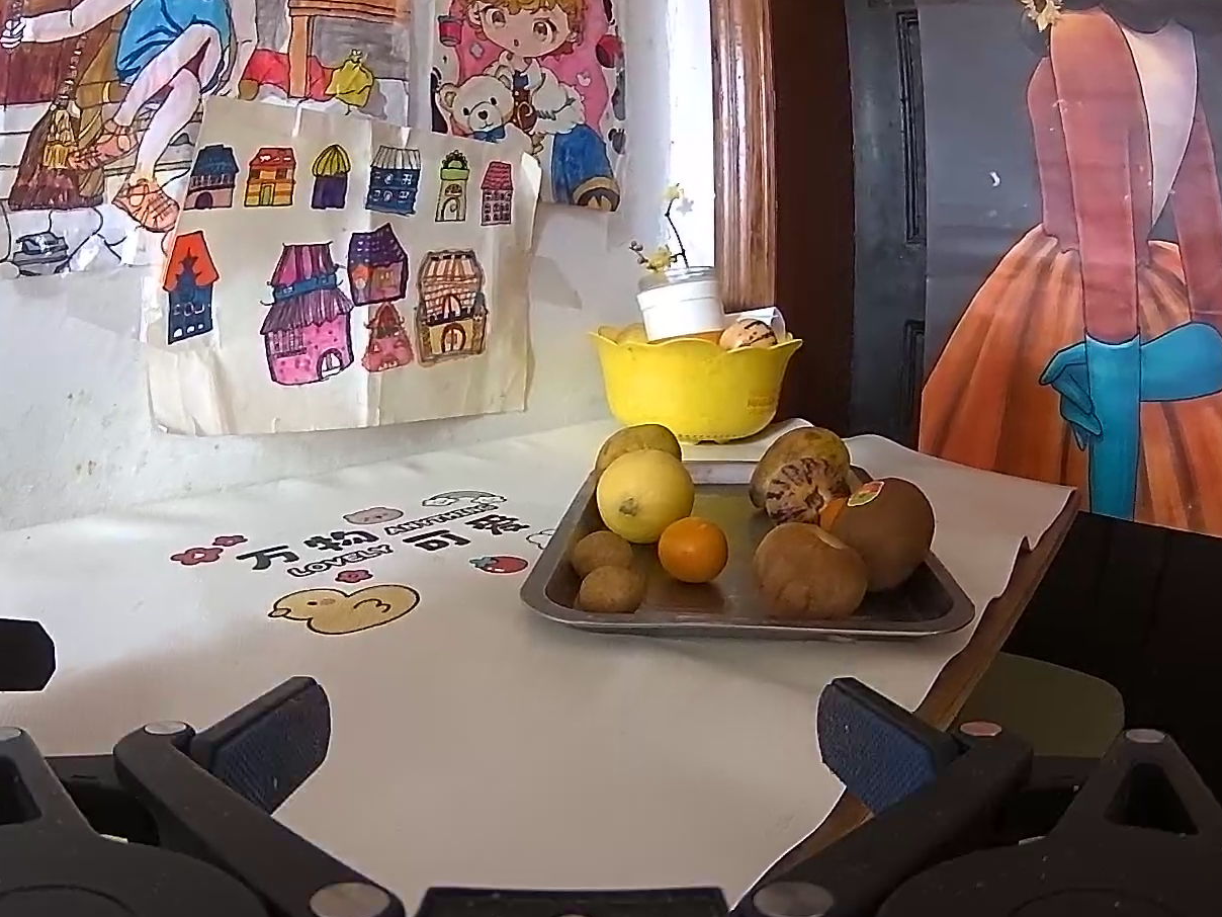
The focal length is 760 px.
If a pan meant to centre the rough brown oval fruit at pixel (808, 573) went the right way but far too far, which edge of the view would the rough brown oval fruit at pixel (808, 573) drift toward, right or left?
left

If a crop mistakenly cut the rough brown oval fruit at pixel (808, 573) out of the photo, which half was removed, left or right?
right

